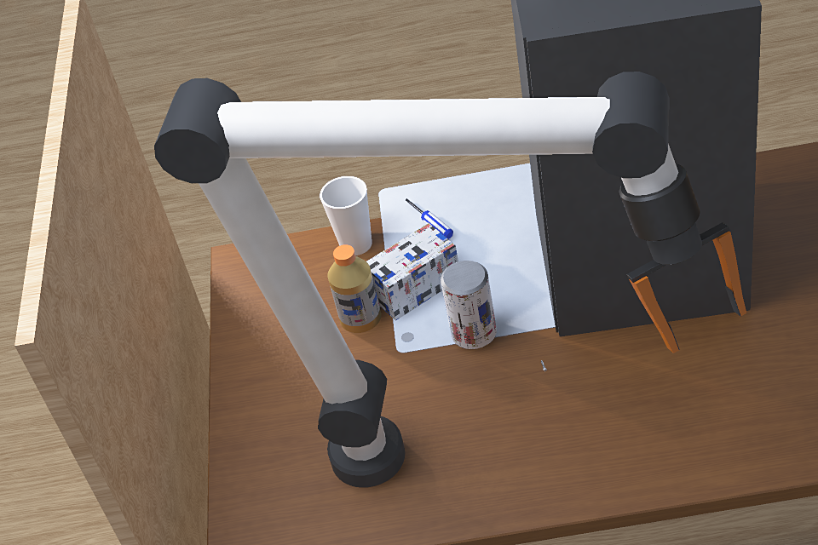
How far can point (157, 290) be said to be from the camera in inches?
79.65

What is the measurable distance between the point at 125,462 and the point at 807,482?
84.9cm

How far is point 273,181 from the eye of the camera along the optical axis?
3.560 meters

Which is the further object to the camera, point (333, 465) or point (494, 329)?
point (494, 329)

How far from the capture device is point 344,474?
183.3 cm

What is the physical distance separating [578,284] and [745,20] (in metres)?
0.457

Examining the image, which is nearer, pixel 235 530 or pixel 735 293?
pixel 735 293

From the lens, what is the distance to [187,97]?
146.4 cm

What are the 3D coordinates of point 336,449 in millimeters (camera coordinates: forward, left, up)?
(1853, 96, -236)

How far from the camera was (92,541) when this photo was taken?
9.380ft

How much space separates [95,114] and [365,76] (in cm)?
201.8

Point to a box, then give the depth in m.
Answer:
(411, 270), 2.010 m

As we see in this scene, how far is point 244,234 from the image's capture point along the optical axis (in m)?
1.548

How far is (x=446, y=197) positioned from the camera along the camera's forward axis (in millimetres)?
2213

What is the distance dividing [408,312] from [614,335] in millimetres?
305

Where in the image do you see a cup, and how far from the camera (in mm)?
[348, 212], 2077 mm

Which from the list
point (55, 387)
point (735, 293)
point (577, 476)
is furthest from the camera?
point (577, 476)

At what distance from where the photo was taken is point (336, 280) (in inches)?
77.79

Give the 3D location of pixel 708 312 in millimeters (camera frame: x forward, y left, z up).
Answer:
(1956, -421, -57)
